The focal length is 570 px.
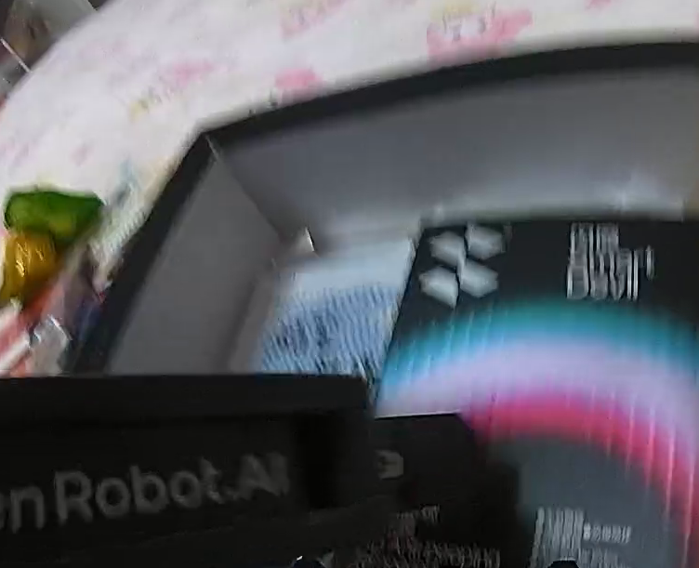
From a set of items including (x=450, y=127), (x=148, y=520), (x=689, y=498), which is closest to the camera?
(x=148, y=520)

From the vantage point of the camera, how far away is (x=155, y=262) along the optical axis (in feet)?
0.681

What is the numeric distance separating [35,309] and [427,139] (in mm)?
386

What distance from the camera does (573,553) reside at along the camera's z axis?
0.354 feet

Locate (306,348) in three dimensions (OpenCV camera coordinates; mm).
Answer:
(-17, 24, 219)

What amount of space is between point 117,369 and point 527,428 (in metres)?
0.136

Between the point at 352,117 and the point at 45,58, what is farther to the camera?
the point at 45,58

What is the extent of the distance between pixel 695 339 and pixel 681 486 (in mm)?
39

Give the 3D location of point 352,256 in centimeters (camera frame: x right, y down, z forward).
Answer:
(0.1, -1.2, 24.0)

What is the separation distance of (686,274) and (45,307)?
0.463m

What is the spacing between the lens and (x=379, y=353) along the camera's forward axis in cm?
19.8

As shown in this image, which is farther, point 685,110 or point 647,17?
point 647,17

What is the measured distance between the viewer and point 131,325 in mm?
195

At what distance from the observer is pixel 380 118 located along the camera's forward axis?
0.679 ft

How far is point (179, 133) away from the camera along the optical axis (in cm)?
46.6

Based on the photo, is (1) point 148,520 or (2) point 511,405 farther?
(2) point 511,405

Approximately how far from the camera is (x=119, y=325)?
19.0 centimetres

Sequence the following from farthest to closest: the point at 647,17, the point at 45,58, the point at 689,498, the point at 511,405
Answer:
the point at 45,58 → the point at 647,17 → the point at 511,405 → the point at 689,498

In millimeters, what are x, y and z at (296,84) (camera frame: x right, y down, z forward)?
(-44, -155, 424)

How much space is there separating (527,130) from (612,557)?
14.5 centimetres

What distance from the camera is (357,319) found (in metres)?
0.214

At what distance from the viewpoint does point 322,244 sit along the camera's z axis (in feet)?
0.879

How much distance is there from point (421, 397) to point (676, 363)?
2.64 inches
